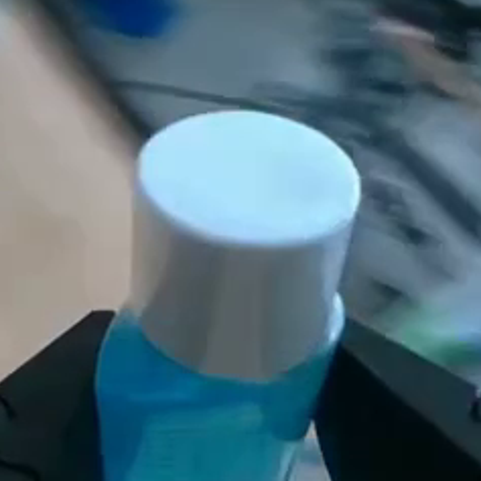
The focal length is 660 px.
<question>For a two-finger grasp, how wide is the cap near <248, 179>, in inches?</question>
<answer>0.9 in</answer>
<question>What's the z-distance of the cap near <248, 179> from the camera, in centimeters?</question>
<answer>6.9 cm</answer>
